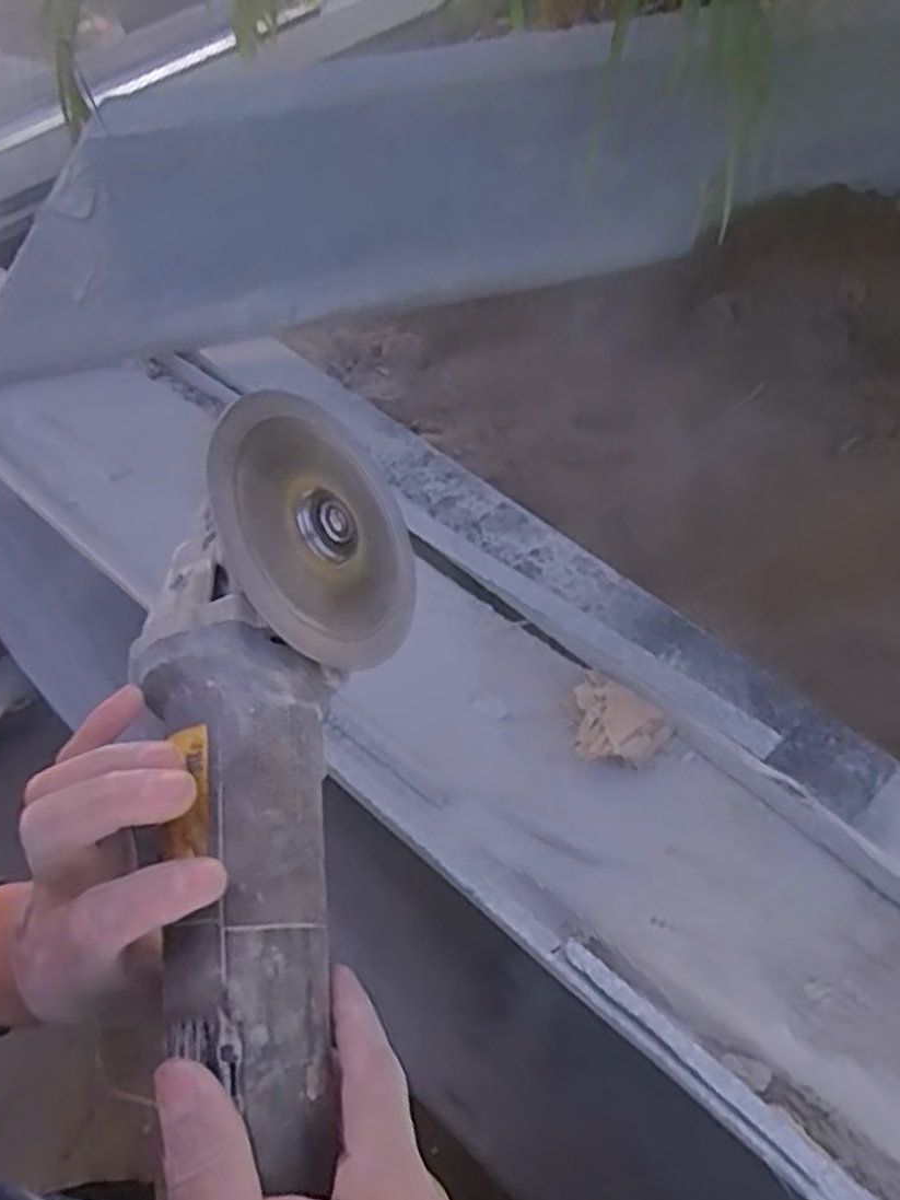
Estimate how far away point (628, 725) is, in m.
0.510
